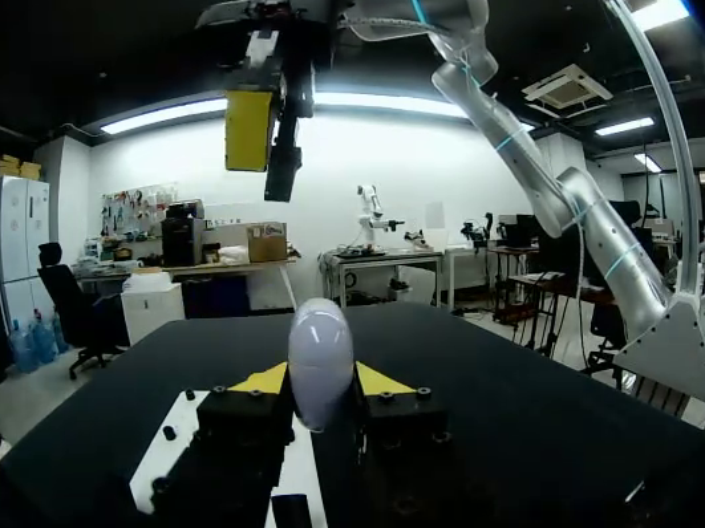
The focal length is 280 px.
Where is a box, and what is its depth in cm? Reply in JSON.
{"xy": [267, 236], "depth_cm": 243.7}
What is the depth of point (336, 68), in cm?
265.3
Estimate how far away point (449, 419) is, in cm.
23.5
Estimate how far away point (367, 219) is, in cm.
275.2
